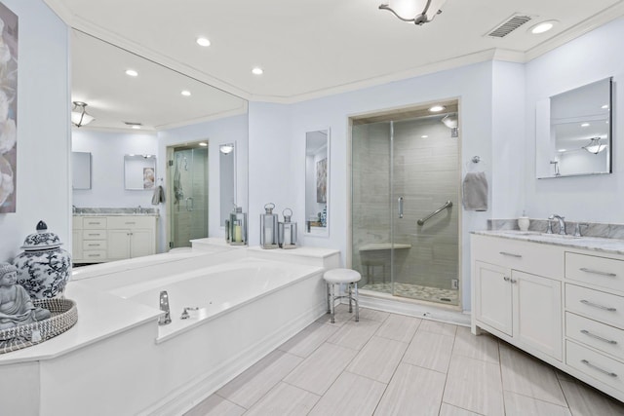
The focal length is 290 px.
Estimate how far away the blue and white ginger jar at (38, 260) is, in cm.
147.4
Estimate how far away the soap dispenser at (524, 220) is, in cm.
256.1
